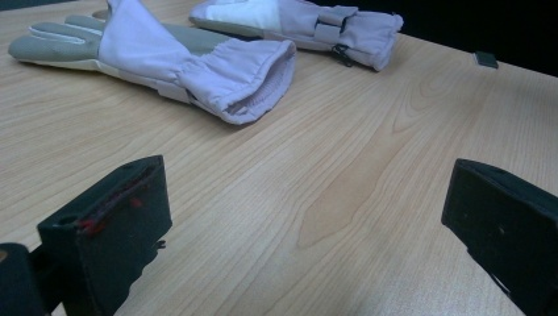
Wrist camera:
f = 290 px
Check whether the distance from the camera to pixel <62, 173> exceeds 10 cm. Reply YES or NO. YES
Can you measure pixel <216, 119> to pixel <62, 173>? Answer in a sentence. A string stretched from pixel <216, 119> to pixel <62, 173> would measure 10.1 cm.
Less than 10 cm from the camera: is that where pixel <149, 74> is? Reply YES or NO. NO
Determine whether pixel <262, 182> or pixel <491, 157> is closer to the camera. Answer in a sentence. The nearer to the camera, of pixel <262, 182> and pixel <491, 157>, is pixel <262, 182>.
Report the depth value at pixel <416, 186>. Answer in a sentence. The range from the camera to pixel <416, 186> is 17.5 cm.
Tell me whether pixel <290, 67> is closer to the camera than pixel <216, 119>. Reply YES or NO. NO
Calculate the distance from pixel <416, 186> to pixel <491, 157>. Answer in a sentence. The Euclidean distance from pixel <416, 186> to pixel <491, 157> measures 7.5 cm.
